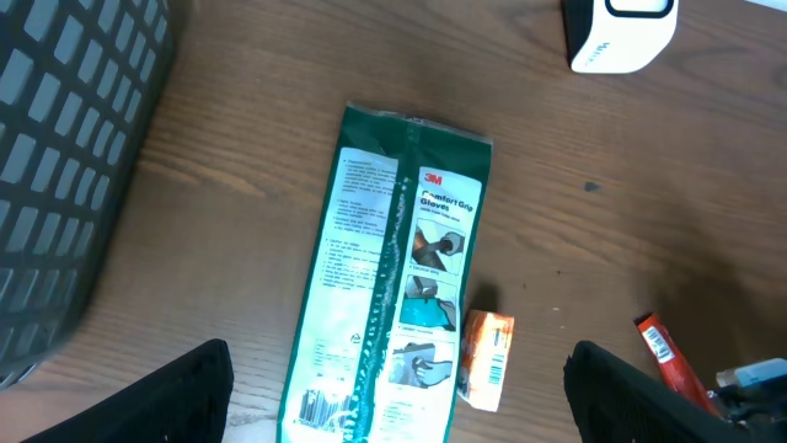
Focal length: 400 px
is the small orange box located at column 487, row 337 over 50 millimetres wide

no

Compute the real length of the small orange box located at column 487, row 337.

Around 74 millimetres long.

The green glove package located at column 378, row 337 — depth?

313 millimetres from the camera.

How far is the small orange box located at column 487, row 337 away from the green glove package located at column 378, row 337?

About 88 millimetres, straight-line.

